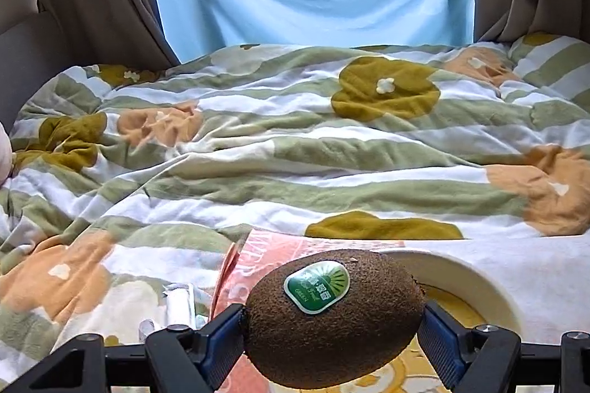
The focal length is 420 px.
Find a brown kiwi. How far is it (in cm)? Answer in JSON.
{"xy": [298, 349], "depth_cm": 12.0}
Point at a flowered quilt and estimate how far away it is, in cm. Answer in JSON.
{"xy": [140, 174], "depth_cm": 87.8}
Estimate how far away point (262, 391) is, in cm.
30.9
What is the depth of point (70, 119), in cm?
95.6
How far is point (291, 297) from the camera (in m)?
0.124
